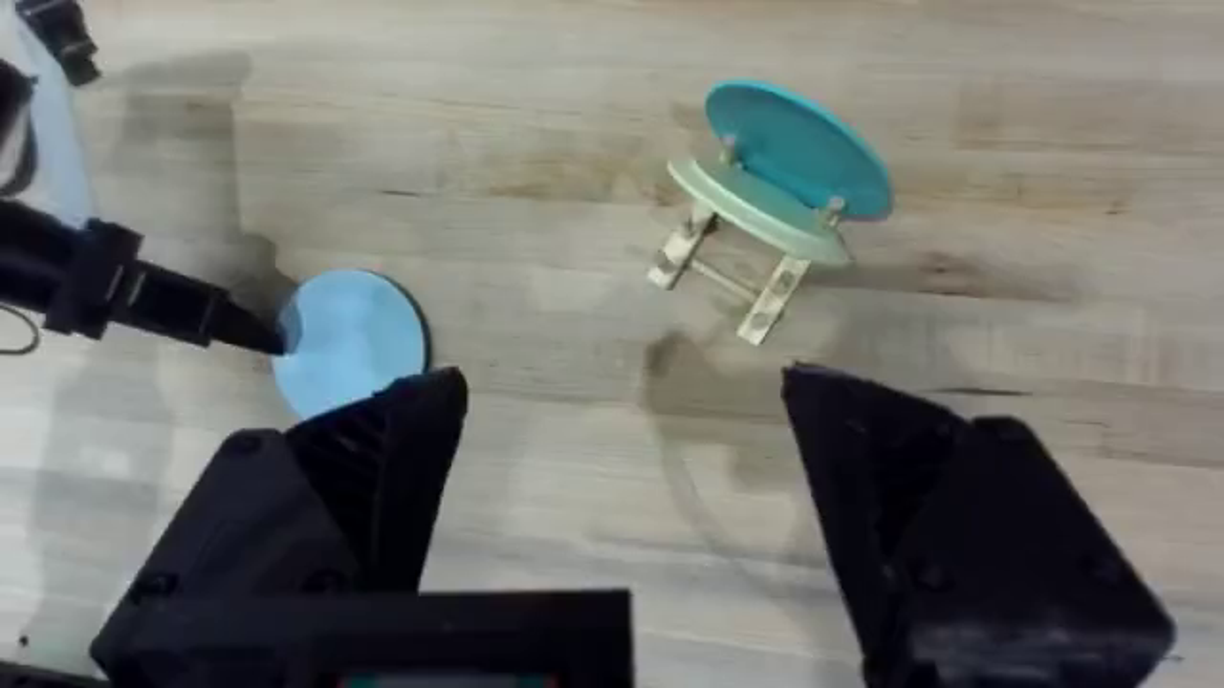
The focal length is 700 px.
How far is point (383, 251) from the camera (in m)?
0.494
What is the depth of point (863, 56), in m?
0.442
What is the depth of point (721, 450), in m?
0.456
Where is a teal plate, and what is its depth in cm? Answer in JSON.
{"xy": [800, 150], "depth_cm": 36.9}
